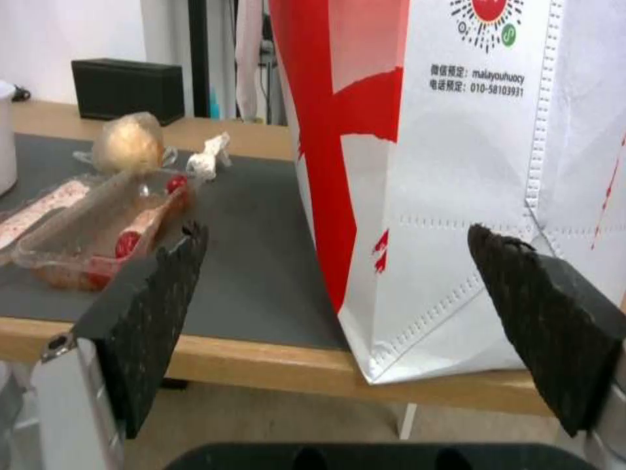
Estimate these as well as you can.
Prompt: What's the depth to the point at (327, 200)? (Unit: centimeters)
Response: approx. 22.9 cm

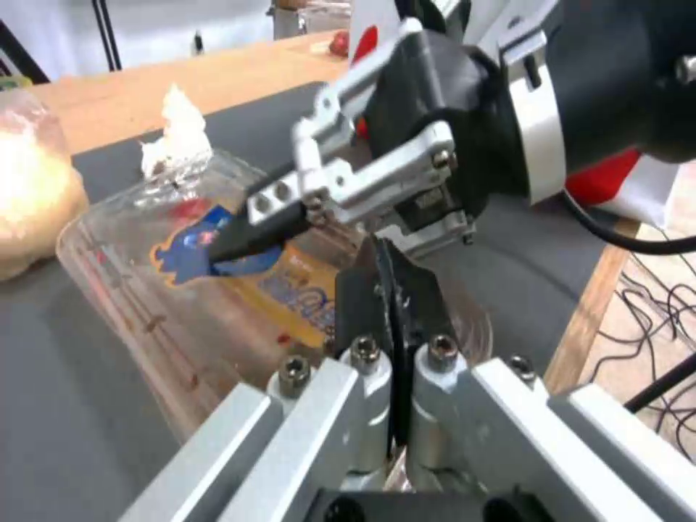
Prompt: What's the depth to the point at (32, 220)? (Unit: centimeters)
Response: approx. 19.3 cm

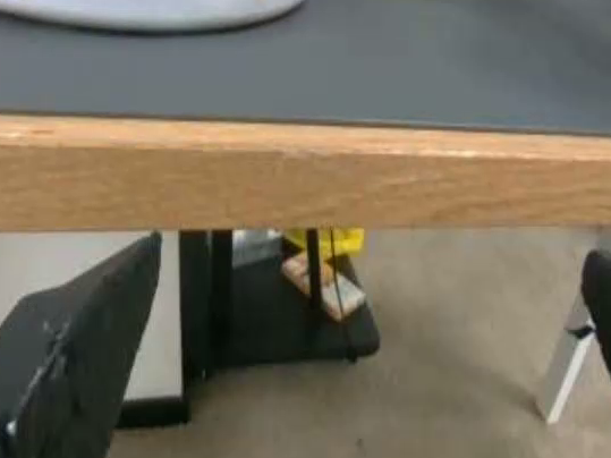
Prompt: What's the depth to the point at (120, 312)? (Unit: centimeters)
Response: approx. 10.6 cm

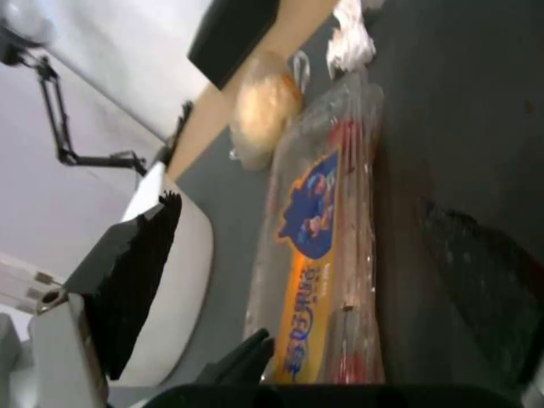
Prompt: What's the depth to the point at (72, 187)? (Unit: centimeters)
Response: approx. 108.7 cm

